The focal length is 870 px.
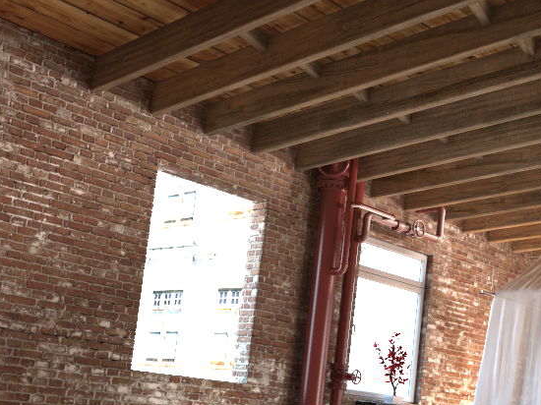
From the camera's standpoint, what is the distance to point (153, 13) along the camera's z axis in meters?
6.62

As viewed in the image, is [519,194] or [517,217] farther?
[517,217]

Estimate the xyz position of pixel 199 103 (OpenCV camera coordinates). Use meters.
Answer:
(-0.64, -0.88, 8.16)

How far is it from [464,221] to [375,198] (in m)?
1.74

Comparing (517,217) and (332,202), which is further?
(517,217)

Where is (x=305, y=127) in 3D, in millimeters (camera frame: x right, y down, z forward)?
(320, -677, 8043)

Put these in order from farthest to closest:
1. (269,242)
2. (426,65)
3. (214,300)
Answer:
(214,300)
(269,242)
(426,65)

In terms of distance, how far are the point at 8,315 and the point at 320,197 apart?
3575 mm

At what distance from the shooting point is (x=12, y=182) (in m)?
6.87

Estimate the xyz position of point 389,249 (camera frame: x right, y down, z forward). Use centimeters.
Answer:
(136, 53, 992)

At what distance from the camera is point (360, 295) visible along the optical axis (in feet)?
31.3

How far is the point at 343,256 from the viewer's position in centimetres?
861

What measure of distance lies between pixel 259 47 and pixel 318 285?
281 cm

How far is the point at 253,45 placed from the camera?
6709 millimetres

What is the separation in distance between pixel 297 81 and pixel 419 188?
2416 mm

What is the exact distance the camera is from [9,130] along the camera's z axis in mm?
6905

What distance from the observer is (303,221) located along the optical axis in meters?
8.92

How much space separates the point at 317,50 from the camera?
634 centimetres

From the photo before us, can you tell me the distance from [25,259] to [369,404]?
4.03 m

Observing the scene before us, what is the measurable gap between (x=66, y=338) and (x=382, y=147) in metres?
3.27

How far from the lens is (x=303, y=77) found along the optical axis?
7.30 meters

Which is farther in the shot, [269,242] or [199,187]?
[199,187]

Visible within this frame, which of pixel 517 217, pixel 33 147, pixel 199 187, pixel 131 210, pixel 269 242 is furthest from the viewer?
pixel 199 187
